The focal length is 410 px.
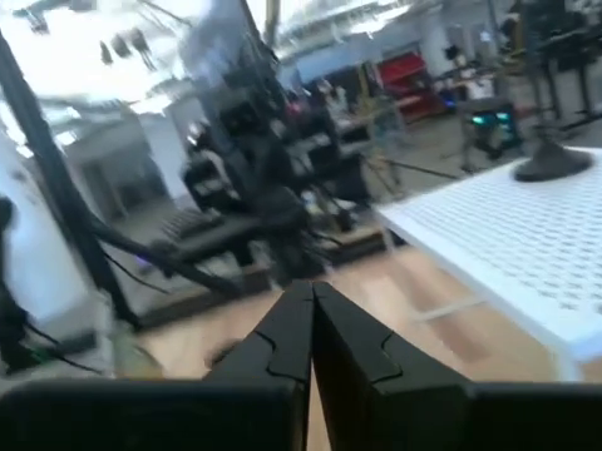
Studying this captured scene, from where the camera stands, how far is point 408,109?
4.335 metres

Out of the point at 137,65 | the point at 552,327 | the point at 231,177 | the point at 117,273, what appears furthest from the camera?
the point at 137,65

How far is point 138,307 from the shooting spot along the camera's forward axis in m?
0.812

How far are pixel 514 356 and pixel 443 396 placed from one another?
1.415 ft

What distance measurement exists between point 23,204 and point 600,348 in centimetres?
439.6

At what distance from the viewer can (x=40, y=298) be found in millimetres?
3612

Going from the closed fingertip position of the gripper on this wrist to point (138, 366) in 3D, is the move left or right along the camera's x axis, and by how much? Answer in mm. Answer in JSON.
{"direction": "left", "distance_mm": 244}

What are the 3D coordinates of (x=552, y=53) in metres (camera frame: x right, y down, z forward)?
(2.222, -1.530, 3.762)

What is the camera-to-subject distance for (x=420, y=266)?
668 mm

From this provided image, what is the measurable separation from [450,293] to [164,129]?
3785 mm

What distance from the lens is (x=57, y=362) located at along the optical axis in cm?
77.4

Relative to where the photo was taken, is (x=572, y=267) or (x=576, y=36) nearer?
(x=572, y=267)

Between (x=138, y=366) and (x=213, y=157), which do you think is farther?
(x=138, y=366)

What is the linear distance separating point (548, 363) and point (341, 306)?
38.7 cm

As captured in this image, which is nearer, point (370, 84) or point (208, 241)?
point (208, 241)

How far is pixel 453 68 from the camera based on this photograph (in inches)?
168.80

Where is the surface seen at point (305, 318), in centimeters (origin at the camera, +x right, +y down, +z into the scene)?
(0.1, 1.8, 8.1)

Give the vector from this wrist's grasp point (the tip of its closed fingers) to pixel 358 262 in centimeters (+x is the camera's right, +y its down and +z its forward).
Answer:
(10.2, 5.0, 66.1)

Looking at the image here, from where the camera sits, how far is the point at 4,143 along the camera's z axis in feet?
11.674

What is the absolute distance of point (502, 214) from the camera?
0.356 m

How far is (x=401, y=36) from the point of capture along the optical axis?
13.811 ft

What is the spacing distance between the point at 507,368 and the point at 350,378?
0.393 metres

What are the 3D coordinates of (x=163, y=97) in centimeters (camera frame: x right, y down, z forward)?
(-130.1, -121.3, 377.5)

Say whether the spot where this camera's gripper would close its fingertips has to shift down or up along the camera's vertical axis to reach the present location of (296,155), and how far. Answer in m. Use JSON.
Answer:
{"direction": "up", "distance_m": 0.102}

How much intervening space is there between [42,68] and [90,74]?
394 mm

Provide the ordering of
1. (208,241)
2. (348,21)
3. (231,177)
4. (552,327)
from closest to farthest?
(552,327)
(231,177)
(208,241)
(348,21)

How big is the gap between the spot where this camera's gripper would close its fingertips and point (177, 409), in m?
0.076
